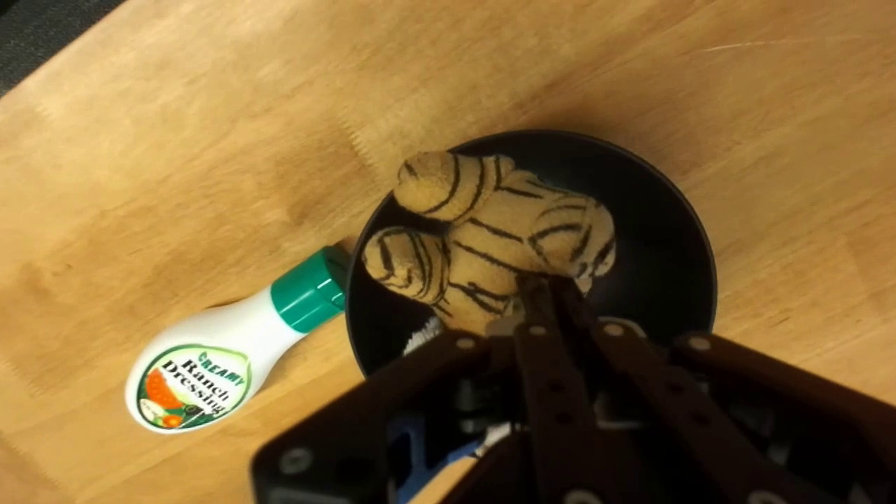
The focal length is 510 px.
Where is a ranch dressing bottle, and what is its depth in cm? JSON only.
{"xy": [204, 365], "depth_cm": 27.9}
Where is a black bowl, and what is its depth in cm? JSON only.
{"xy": [654, 291], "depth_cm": 26.5}
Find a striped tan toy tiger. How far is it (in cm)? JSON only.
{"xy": [564, 246], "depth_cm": 16.8}
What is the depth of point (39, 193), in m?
0.286
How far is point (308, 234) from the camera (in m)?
0.295
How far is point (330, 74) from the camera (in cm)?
26.2
